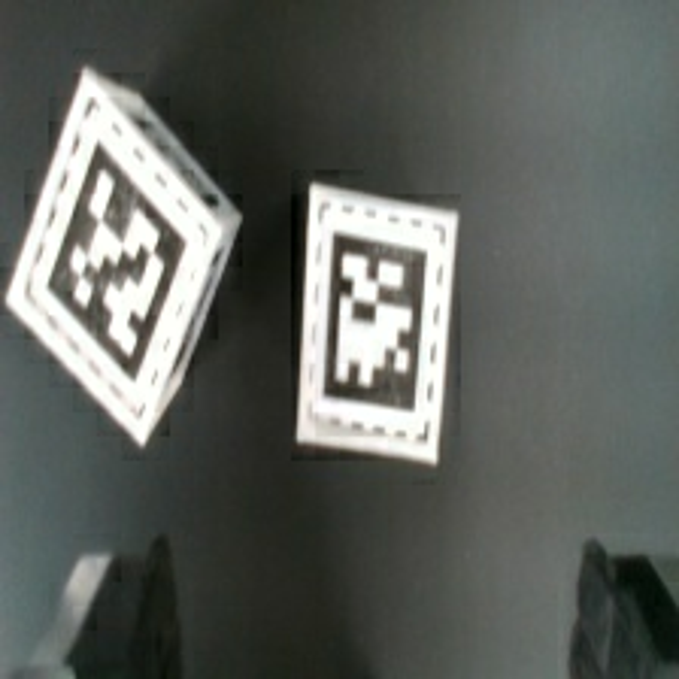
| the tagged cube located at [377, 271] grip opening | 3.0 centimeters |
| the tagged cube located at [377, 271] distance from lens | 9.9 centimeters |
